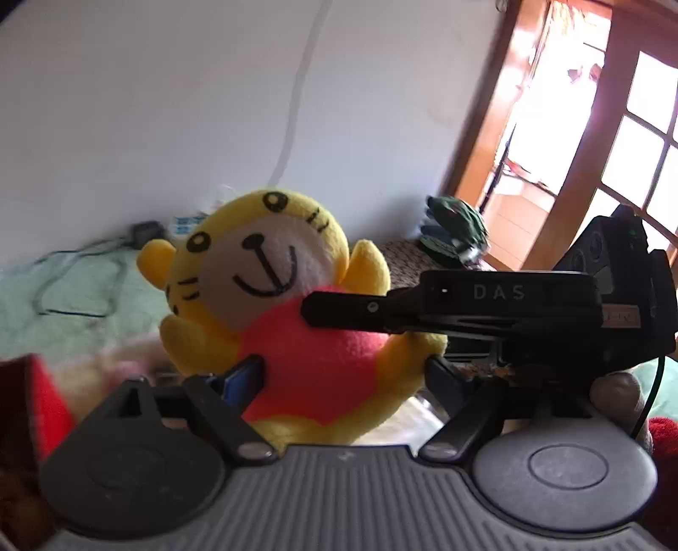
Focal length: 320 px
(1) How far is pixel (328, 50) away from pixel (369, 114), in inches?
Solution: 9.5 inches.
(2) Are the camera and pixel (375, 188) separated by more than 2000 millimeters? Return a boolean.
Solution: False
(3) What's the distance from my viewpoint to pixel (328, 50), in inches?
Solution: 23.6 inches.
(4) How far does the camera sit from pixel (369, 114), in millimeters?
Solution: 804 millimeters.
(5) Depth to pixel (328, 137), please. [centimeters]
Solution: 76.9 centimeters.
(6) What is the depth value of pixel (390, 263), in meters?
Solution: 1.008 meters.
